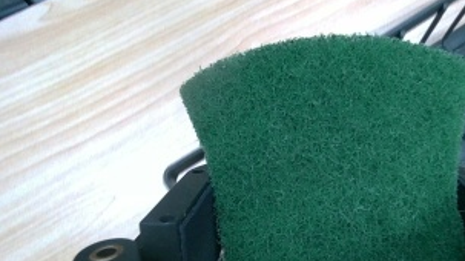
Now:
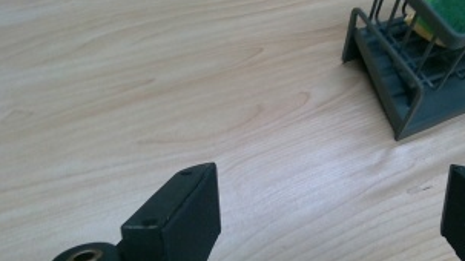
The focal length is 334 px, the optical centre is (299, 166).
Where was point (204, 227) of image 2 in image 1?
on the gripper
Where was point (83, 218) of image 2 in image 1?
out of view
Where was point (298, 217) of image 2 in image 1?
out of view
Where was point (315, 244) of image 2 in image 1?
out of view
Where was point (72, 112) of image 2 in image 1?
out of view
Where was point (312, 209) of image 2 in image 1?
out of view
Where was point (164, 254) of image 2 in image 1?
on the gripper
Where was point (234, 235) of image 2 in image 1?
out of view
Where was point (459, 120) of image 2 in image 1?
hidden
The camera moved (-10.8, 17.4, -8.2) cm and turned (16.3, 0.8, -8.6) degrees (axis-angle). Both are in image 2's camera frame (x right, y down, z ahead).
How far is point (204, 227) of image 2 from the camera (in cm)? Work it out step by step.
Same point in image 1: it moves with the camera, so can't triangulate
Estimated depth: about 8.9 cm
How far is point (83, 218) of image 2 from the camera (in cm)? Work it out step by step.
Same point in image 1: out of view, so can't triangulate
Estimated depth: about 21.9 cm
